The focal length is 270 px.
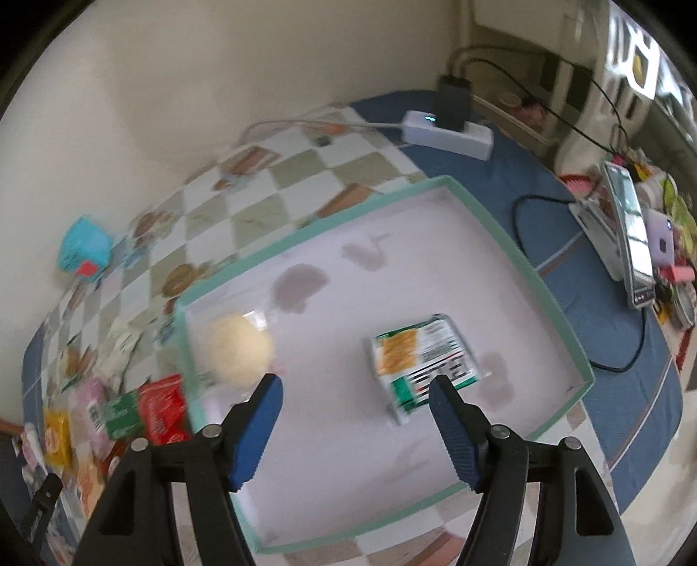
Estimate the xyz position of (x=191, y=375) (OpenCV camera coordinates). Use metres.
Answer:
(-0.136, 0.058, 0.191)

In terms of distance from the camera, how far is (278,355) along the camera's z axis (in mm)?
209

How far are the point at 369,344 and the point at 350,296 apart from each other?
44 millimetres

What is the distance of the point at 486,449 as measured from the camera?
65 mm

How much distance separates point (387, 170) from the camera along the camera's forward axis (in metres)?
0.275

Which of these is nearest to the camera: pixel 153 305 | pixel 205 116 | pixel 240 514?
pixel 240 514

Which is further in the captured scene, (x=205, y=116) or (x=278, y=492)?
(x=205, y=116)

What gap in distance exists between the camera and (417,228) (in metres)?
0.239

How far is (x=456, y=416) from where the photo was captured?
0.081 m

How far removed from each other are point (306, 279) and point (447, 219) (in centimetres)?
14.6

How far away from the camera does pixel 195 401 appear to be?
0.180 meters

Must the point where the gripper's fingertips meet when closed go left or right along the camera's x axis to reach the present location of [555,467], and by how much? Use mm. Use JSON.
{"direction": "right", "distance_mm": 60}

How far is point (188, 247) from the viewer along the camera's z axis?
0.276 meters

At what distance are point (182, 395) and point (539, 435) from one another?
0.267m

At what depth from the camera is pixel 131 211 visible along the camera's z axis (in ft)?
1.046

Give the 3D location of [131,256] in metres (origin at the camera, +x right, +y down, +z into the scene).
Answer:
(-0.332, -0.076, 0.296)

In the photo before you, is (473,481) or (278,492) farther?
(278,492)

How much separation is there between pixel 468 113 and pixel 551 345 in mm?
263

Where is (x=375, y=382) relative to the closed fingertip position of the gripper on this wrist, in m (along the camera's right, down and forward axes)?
(0.016, 0.019, 0.063)

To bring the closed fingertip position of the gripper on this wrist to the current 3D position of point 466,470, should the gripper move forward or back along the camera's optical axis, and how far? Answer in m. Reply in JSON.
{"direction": "back", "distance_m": 0.064}

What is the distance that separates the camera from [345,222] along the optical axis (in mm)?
232

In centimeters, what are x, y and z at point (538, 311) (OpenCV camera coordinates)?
(15.7, 0.3, 18.8)

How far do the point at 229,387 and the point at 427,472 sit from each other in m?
0.171

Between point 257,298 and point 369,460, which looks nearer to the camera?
point 369,460

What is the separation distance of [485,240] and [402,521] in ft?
0.813

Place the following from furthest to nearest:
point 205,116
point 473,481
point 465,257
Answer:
1. point 205,116
2. point 465,257
3. point 473,481

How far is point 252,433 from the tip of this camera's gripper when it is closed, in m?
0.063
